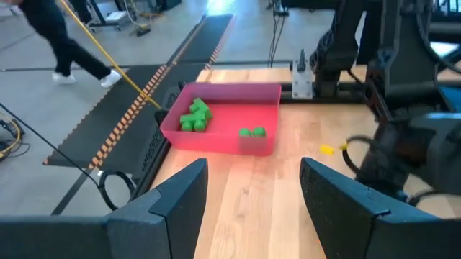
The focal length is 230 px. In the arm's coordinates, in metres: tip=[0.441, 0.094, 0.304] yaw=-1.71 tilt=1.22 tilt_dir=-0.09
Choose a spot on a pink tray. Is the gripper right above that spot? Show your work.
Pink tray: pixel (215, 137)
Where the gripper would land: below the picture
Error right in the picture ≈ -0.080 m
Error up in the picture ≈ 0.291 m
Picture right, in the arm's axes = (cos(yaw), sin(yaw)) = (cos(-1.71), sin(-1.71)) = (-0.139, -0.990)
Picture up, in the arm's axes = (-sin(yaw), cos(yaw)) = (0.990, -0.139)
Move = error right × picture right + error up × picture up = -0.080 × (-0.139, -0.990) + 0.291 × (0.990, -0.139) = (0.299, 0.039) m
Target = tip + move = (0.441, 0.094) + (0.299, 0.039) = (0.740, 0.133) m
Length of the move = √(0.299² + 0.039²) = 0.302 m
Lined up (within 0.02 m)? 0.302 ≥ 0.02, so no
